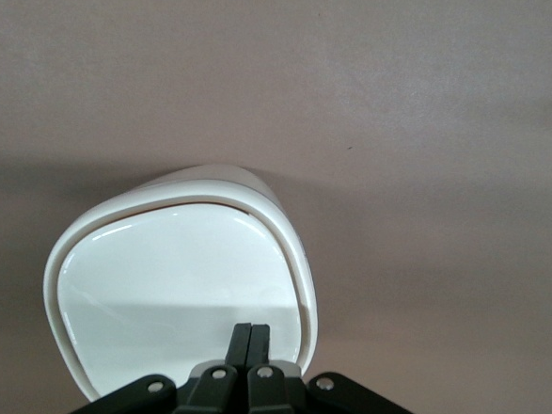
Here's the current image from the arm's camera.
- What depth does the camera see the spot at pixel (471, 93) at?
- 28.8 centimetres.
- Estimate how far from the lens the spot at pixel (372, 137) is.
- It's roughly 29.2 centimetres from the lens.
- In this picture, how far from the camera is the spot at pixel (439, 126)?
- About 29.3 centimetres.
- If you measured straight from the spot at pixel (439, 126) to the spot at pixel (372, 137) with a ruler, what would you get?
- It comes to 5.6 centimetres.
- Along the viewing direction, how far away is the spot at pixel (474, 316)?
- Approximately 33.7 centimetres.
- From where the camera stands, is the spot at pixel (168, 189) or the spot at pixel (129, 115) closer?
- The spot at pixel (168, 189) is closer.
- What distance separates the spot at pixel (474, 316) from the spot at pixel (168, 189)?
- I get 31.3 centimetres.
